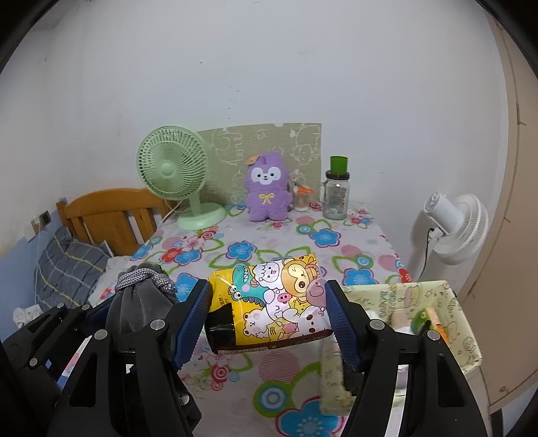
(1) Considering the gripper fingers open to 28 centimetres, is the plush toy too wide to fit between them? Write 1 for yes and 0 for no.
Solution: 0
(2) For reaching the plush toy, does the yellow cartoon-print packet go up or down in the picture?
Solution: Up
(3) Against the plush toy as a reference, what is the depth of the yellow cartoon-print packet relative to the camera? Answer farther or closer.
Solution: Closer
